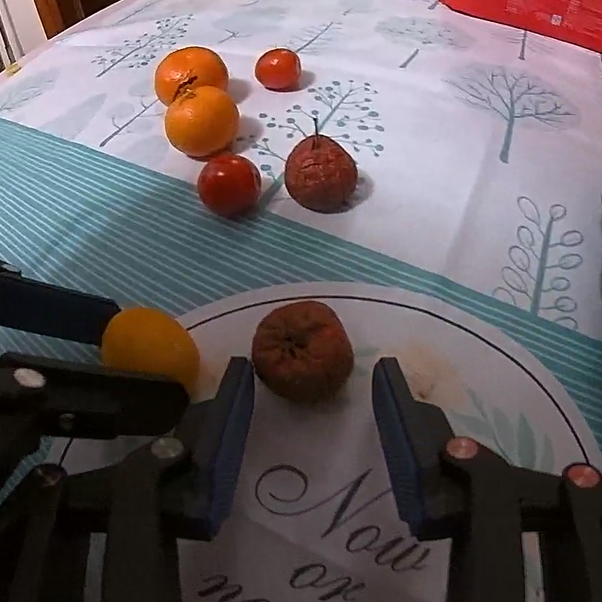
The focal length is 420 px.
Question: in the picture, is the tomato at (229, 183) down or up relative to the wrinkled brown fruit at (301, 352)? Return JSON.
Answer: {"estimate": "up"}

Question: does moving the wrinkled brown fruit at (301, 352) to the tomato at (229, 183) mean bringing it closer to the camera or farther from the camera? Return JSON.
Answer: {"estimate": "farther"}

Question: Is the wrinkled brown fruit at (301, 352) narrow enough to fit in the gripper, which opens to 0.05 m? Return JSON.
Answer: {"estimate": true}

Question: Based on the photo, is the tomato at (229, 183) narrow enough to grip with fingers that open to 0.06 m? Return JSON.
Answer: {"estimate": true}

